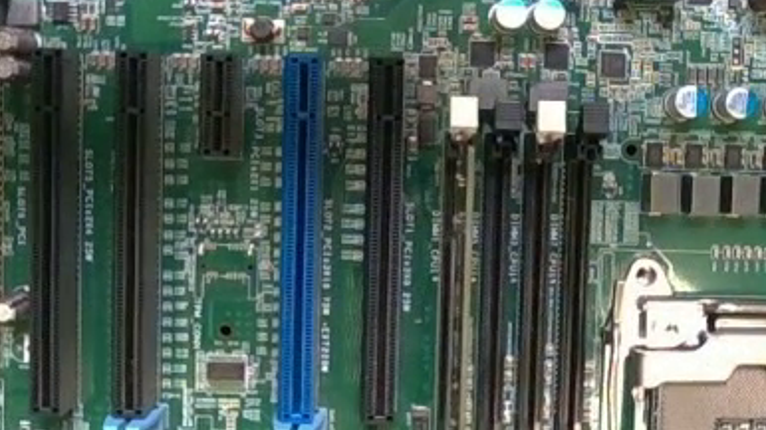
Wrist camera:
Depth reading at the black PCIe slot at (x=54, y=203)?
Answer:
Roughly 19.3 centimeters
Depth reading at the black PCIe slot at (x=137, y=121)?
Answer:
Roughly 19.3 centimeters
